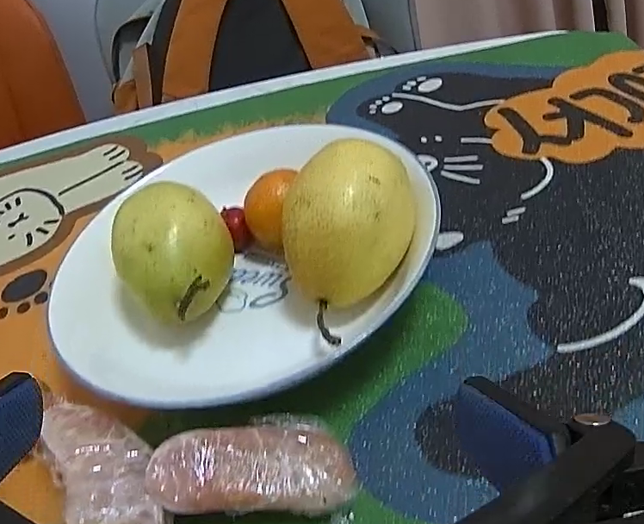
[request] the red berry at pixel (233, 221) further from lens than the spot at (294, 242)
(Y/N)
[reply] Y
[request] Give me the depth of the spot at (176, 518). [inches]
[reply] about 9.8 in
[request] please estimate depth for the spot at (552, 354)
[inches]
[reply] about 10.5 in
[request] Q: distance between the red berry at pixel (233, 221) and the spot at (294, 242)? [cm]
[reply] about 7.2 cm
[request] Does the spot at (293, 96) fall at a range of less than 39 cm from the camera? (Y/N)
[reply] N
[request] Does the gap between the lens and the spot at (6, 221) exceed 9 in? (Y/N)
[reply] Y
